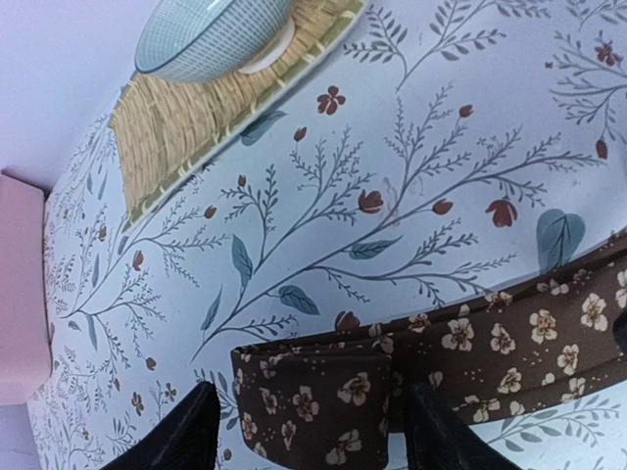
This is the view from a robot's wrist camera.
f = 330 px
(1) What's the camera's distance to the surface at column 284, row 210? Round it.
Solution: Approximately 0.16 meters.
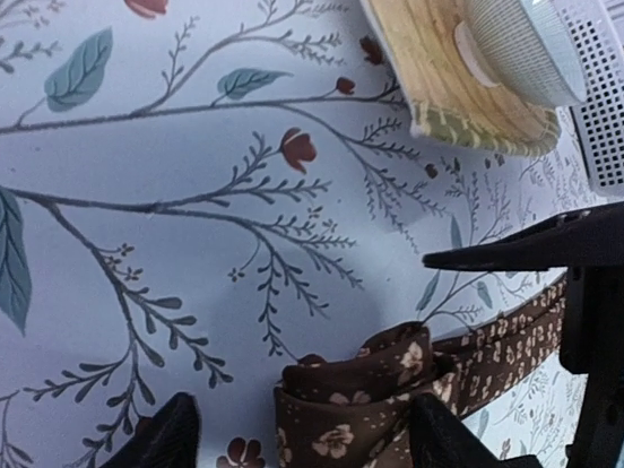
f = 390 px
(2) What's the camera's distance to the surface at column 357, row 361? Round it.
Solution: Approximately 0.09 meters.
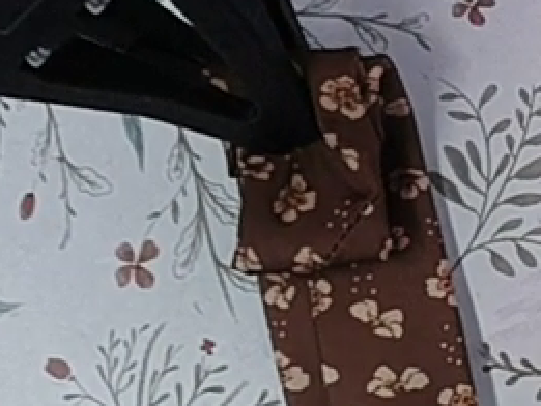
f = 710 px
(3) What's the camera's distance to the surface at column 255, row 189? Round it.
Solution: Approximately 0.17 meters.
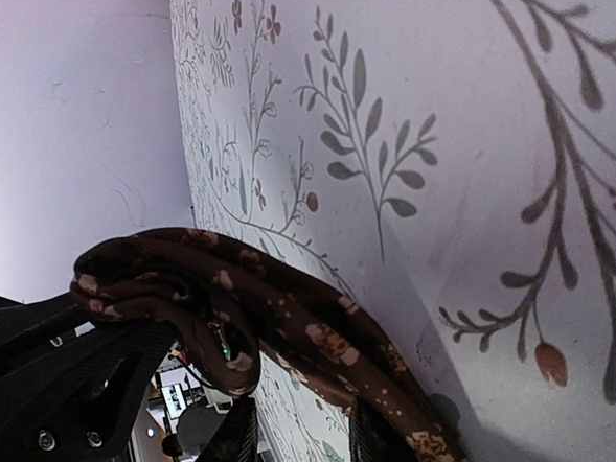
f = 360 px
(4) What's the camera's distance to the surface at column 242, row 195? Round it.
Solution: Approximately 0.19 meters.
